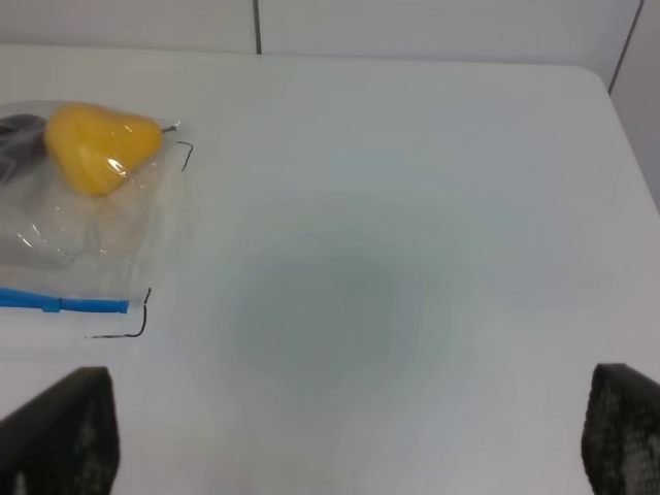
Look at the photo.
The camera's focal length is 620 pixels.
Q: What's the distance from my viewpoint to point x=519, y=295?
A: 46.6 cm
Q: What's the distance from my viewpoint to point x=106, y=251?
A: 50.3 cm
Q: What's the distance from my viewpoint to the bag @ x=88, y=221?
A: 52.5 cm
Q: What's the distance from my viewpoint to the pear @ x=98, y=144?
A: 51.3 cm
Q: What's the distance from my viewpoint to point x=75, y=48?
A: 71.3 cm
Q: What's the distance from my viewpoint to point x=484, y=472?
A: 37.7 cm
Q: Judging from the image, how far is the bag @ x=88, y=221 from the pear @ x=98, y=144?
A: 6.4 cm
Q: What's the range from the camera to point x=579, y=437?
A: 39.0 cm
